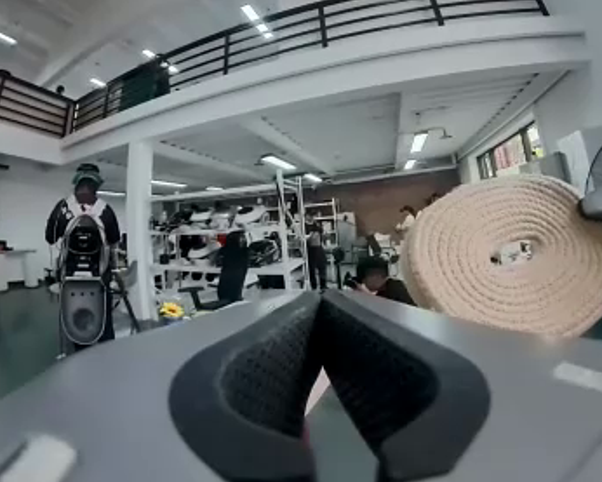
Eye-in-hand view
How far is the surface at column 376, row 70 to the surface at column 528, row 21? Measure in meters. Leave out the unit.
1.64
Does the surface at column 474, row 53 sit beyond the 1.3 meters mark from the camera?
yes
how far is it the surface at column 474, row 53 to the surface at column 559, row 147
Measure in meters. Leave out the unit.
1.49
In three-dimensional space, how far apart are the surface at column 274, row 77 and the surface at column 174, row 77? Measure in meters. Leave out the unit.
1.94
